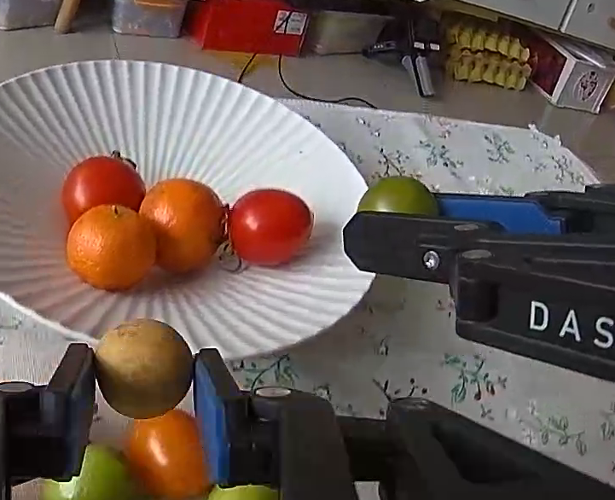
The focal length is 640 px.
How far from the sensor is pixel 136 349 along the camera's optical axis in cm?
14.0

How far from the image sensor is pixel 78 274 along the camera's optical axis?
24.2 centimetres

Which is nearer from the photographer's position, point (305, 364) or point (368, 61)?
point (305, 364)

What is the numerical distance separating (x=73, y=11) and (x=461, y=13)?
93.7cm

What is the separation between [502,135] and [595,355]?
1.534ft

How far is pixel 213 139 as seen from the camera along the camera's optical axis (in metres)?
0.34

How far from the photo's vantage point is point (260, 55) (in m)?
1.28

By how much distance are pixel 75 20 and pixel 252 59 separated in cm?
36.8

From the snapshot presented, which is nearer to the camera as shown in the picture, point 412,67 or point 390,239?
point 390,239

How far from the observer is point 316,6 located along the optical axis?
1273mm

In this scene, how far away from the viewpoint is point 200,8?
1.20 m

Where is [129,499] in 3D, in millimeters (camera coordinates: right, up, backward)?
(-55, -83, -193)

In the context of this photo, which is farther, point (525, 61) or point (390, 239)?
point (525, 61)

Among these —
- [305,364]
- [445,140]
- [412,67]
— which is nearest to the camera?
[305,364]

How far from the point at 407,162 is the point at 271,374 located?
0.23m

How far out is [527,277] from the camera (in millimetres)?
120

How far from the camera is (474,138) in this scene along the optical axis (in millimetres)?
519

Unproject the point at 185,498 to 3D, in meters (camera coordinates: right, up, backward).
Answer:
(-0.039, -0.088, -0.209)

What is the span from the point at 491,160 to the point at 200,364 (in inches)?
16.35

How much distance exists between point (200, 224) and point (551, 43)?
1642 millimetres

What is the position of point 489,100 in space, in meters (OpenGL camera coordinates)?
(0.471, 0.361, -1.531)

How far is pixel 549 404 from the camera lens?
0.32 m

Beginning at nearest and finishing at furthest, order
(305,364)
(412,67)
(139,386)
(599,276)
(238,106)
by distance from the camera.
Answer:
(599,276)
(139,386)
(305,364)
(238,106)
(412,67)
